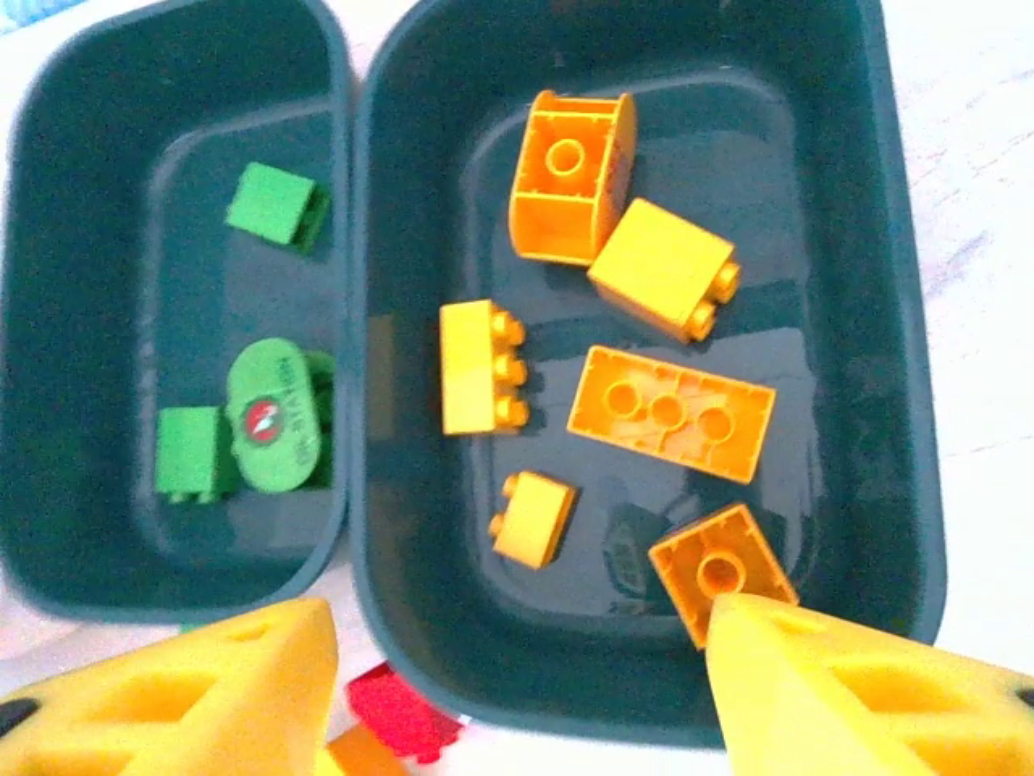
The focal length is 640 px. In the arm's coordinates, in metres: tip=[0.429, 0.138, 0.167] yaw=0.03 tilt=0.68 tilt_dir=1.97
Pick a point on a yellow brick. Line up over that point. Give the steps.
Yellow brick: pixel (666, 270)
Where the gripper would land: (632, 550)
Gap right in the image ≈ 0.019 m
Gap up in the image ≈ 0.094 m
Image right, in the arm's axes = (cos(yaw), sin(yaw)) = (cos(0.03), sin(0.03)) = (1.000, 0.030)
Image up, in the arm's axes = (-sin(yaw), cos(yaw)) = (-0.030, 1.000)
Move = gap right * image right + gap up * image up = 0.019 * (1.000, 0.030) + 0.094 * (-0.030, 1.000) = (0.016, 0.095) m
Target = tip + move = (0.429, 0.138) + (0.016, 0.095) = (0.445, 0.233) m
Length of the move = sqrt(0.016^2 + 0.095^2) = 0.096 m
Already lined up (within 0.02 m)? 0.096 >= 0.02, so no
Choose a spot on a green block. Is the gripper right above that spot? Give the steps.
Green block: pixel (278, 206)
Where the gripper would land: (632, 550)
Gap right in the image ≈ -0.152 m
Gap up in the image ≈ 0.151 m
Image right, in the arm's axes = (cos(yaw), sin(yaw)) = (cos(0.03), sin(0.03)) = (1.000, 0.030)
Image up, in the arm's axes = (-sin(yaw), cos(yaw)) = (-0.030, 1.000)
Move = gap right * image right + gap up * image up = -0.152 * (1.000, 0.030) + 0.151 * (-0.030, 1.000) = (-0.157, 0.146) m
Target = tip + move = (0.429, 0.138) + (-0.157, 0.146) = (0.272, 0.284) m
Length of the move = sqrt((-0.157)^2 + 0.146^2) = 0.214 m
Lined up (within 0.02 m)? 0.214 >= 0.02, so no
